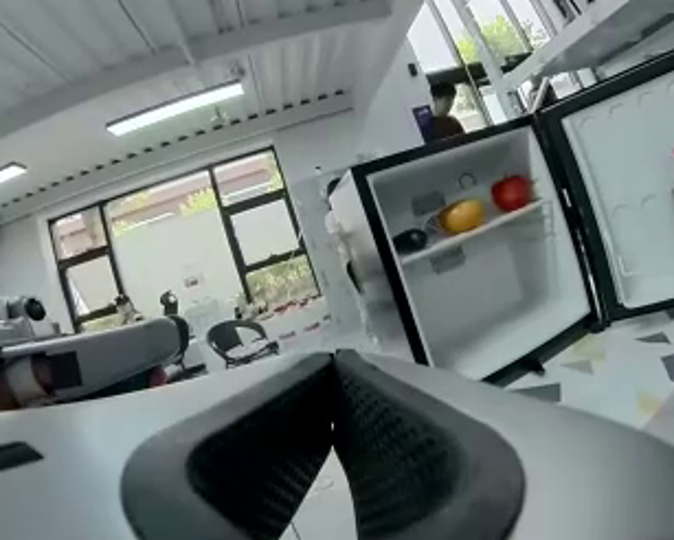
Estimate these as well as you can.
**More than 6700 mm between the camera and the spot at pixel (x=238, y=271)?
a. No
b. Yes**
a.

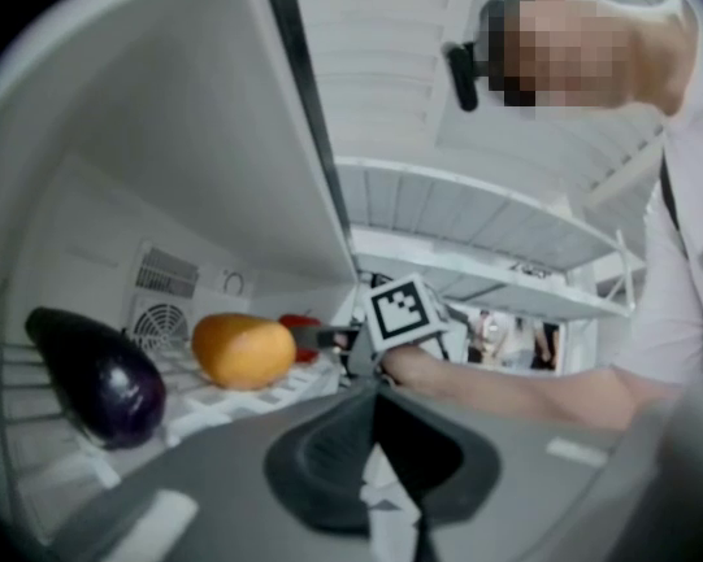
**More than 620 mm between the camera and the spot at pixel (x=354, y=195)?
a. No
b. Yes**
b.

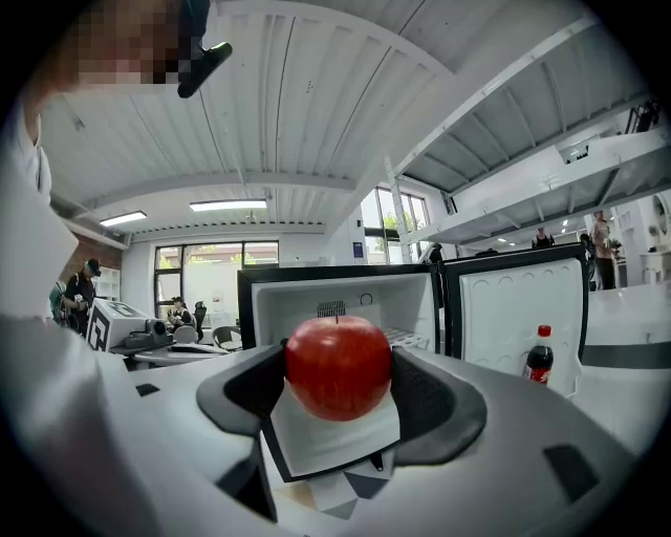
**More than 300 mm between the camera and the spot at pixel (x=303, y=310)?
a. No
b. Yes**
b.

